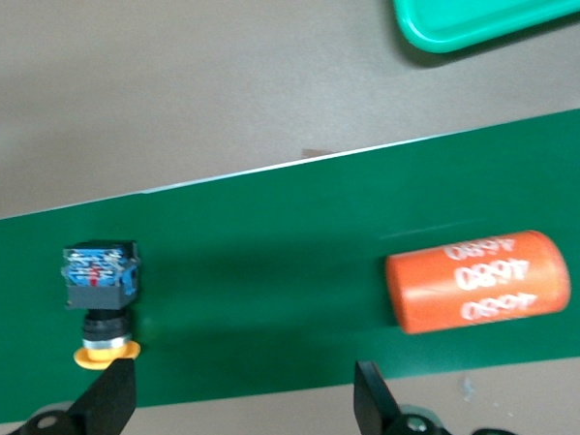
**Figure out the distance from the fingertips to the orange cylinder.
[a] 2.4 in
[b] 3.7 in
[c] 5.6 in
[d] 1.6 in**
[c]

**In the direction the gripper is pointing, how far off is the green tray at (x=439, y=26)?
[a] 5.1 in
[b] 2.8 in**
[a]

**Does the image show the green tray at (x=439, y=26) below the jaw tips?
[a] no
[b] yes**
[a]

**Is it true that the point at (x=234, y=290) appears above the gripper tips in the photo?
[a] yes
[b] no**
[a]

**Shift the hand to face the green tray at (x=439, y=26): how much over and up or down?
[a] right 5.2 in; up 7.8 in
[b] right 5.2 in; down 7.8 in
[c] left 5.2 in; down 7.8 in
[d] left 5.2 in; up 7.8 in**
[a]

